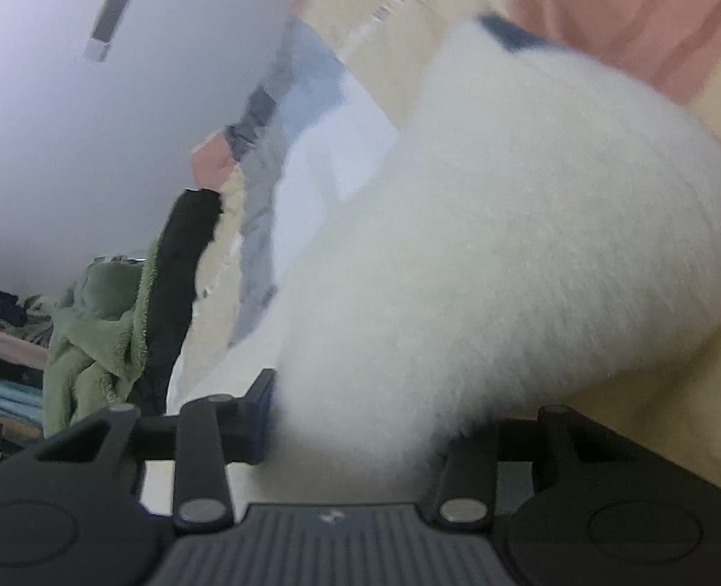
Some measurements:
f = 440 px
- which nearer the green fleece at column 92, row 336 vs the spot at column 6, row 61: The green fleece at column 92, row 336.
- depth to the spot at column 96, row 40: 4.3 feet.
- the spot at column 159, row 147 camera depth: 5.6 feet.
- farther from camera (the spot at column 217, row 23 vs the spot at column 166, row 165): The spot at column 166, row 165.
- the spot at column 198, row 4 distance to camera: 4.4 feet.
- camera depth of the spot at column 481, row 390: 0.3 feet.
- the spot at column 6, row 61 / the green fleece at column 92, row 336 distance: 4.9 feet.
